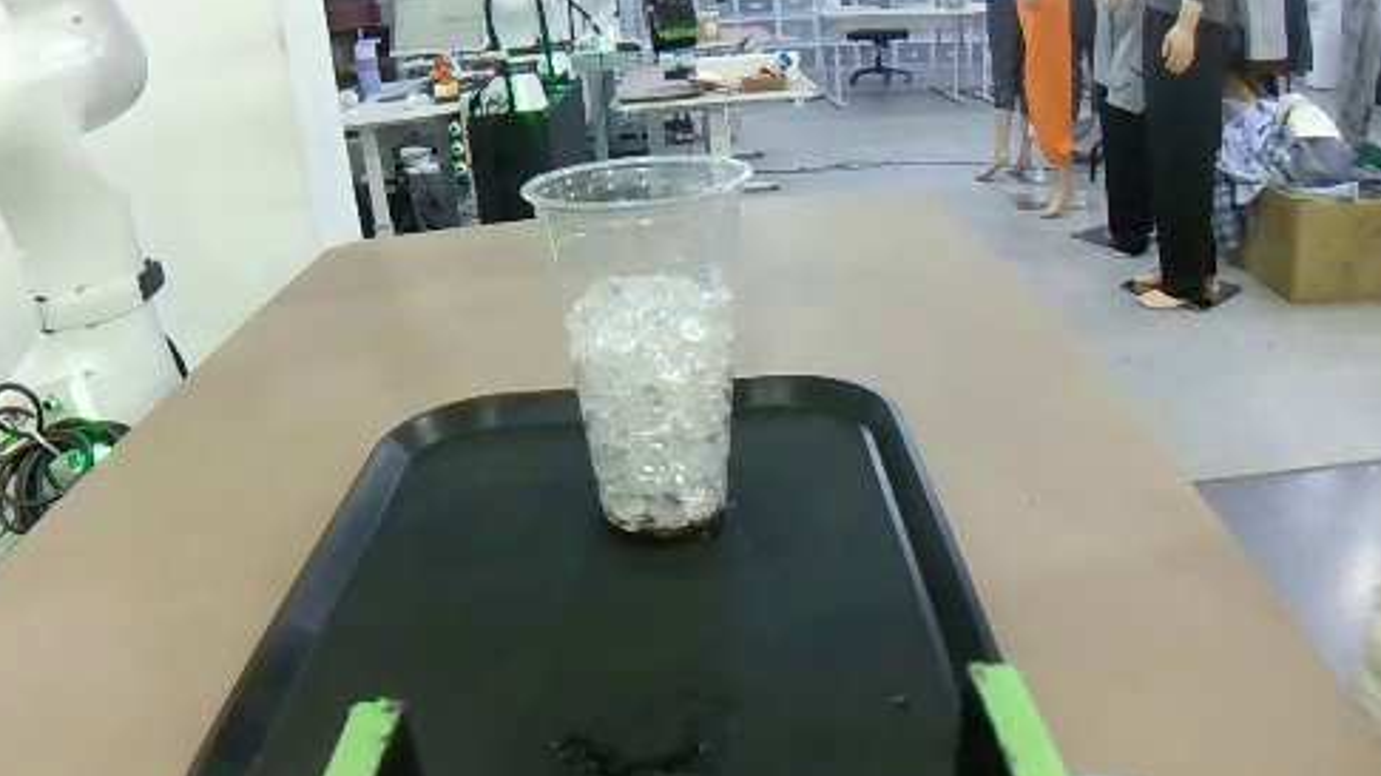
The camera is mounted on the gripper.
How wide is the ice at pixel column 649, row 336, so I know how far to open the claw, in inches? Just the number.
2.2
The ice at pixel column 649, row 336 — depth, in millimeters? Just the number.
375
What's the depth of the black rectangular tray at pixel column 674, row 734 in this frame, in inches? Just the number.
12.0
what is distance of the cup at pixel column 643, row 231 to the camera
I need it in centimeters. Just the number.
35.7
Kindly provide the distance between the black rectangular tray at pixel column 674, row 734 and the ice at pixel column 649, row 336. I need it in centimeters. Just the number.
14.3
